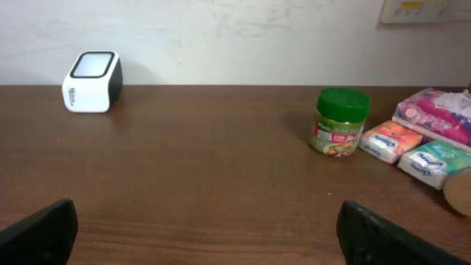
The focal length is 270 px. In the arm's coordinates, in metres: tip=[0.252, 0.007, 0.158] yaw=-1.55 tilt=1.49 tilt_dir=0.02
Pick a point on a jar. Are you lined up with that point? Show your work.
Jar: at (344, 104)
Spot straight below the gripper: below the picture
Error right in the picture ≈ 0.179 m
Error up in the picture ≈ 0.250 m
Picture right, in the arm's axes = (cos(yaw), sin(yaw)) = (cos(-1.55), sin(-1.55)) = (0.021, -1.000)
Picture up, in the arm's axes = (-sin(yaw), cos(yaw)) = (1.000, 0.021)
Move = error right × picture right + error up × picture up = 0.179 × (0.021, -1.000) + 0.250 × (1.000, 0.021) = (0.254, -0.174) m
Goal = tip + move = (0.252, 0.007) + (0.254, -0.174) = (0.506, -0.167) m
Length of the move = √(0.254² + (-0.174)²) = 0.308 m
Lined up (within 0.02 m)? 0.308 ≥ 0.02, so no
